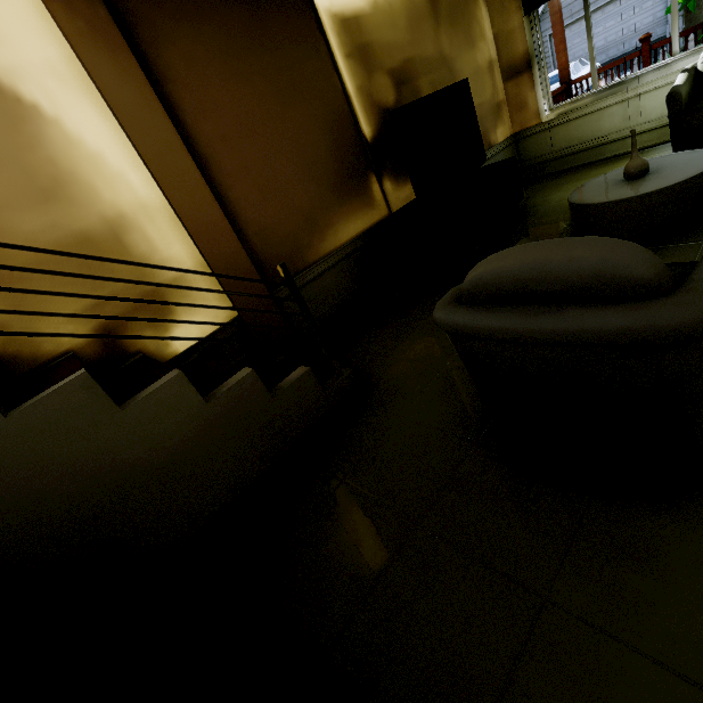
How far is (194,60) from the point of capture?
2547 mm

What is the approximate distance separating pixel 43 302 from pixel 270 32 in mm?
2619

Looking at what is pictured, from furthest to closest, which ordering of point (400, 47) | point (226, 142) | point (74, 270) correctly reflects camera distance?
point (400, 47) > point (226, 142) > point (74, 270)

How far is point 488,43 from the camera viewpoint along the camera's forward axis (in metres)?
4.71

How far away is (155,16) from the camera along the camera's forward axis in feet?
7.81

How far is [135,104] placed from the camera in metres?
2.31

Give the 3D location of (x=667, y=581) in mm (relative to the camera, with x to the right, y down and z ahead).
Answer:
(888, 649, 1026)

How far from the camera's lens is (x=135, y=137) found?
91.3 inches

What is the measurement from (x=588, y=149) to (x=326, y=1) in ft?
12.2

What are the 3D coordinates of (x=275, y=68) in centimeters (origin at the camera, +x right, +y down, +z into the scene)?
(-61, -226, 293)

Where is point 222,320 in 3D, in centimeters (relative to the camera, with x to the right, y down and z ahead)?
(-100, -23, 282)

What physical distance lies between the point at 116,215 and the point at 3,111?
0.68 m

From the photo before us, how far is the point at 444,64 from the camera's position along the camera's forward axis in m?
4.22

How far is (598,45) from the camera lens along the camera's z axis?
19.1m

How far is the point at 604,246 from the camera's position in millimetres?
949

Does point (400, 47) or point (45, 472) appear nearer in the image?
point (45, 472)

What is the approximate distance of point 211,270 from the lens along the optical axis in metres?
2.72

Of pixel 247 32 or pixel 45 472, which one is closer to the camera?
pixel 45 472

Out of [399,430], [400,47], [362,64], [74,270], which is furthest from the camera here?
[400,47]

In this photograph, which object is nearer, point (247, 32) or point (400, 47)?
point (247, 32)

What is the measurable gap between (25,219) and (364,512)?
8.01 ft

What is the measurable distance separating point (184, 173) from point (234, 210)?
16.1 inches

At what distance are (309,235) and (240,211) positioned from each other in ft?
2.09
